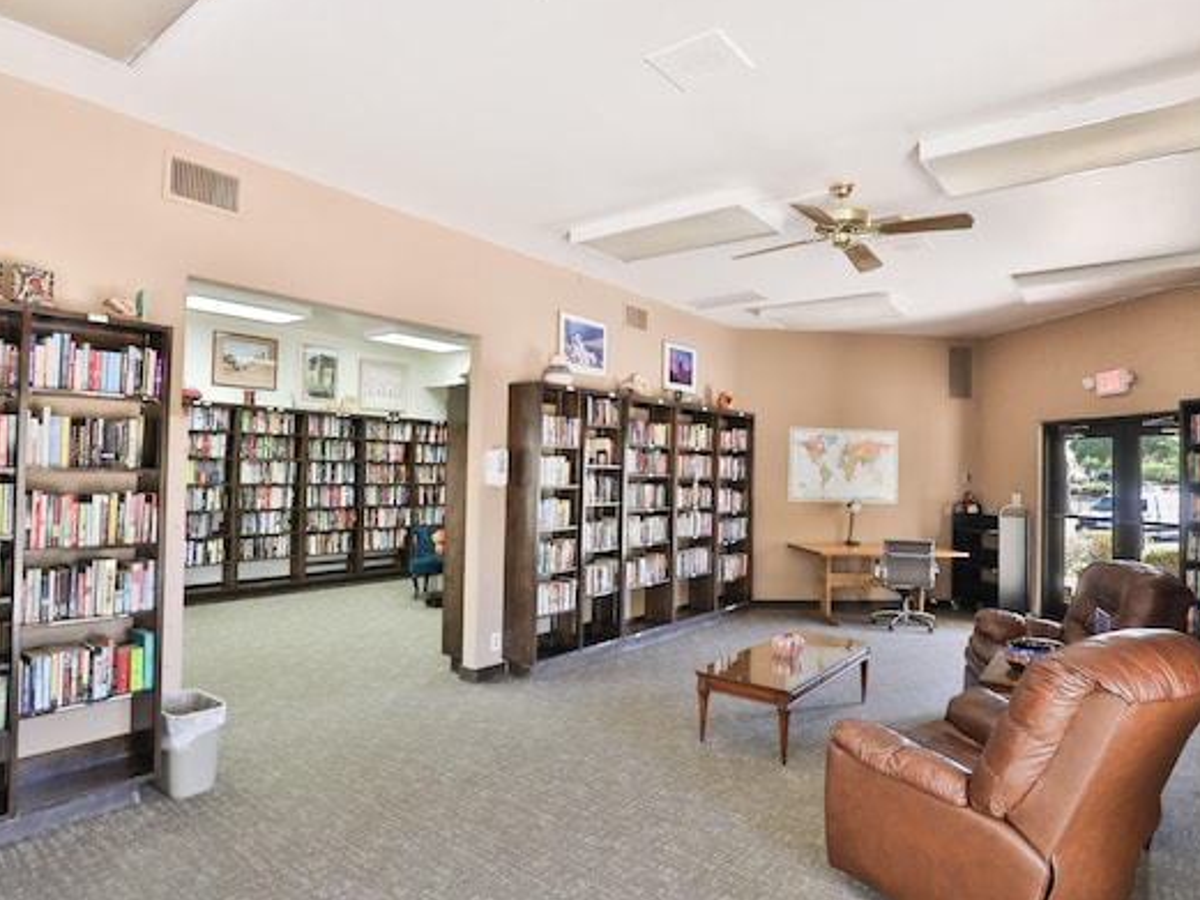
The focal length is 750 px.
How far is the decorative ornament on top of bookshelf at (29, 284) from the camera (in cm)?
317.8
